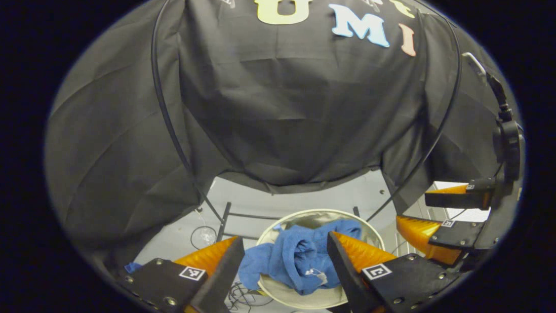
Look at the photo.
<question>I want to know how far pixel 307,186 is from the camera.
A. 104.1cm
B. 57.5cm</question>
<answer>A. 104.1cm</answer>
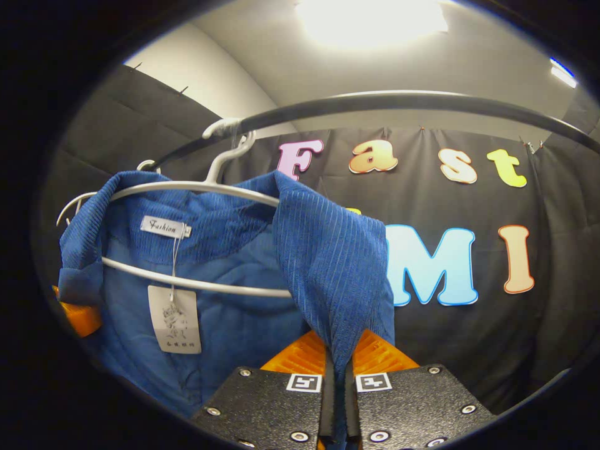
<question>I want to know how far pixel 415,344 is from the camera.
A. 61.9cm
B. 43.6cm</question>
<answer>B. 43.6cm</answer>
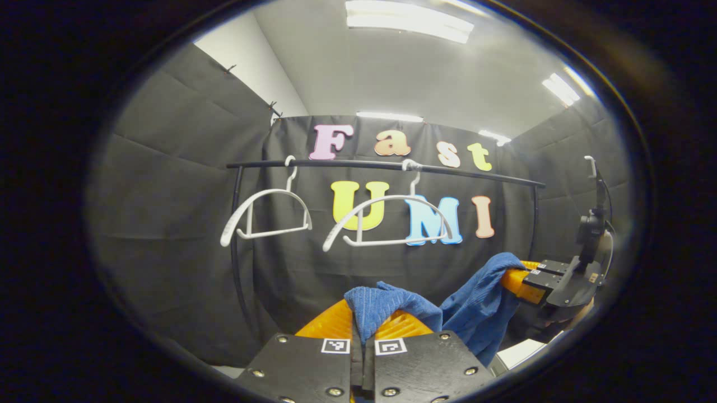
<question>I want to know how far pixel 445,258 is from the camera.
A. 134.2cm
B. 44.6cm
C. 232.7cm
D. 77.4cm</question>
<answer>D. 77.4cm</answer>
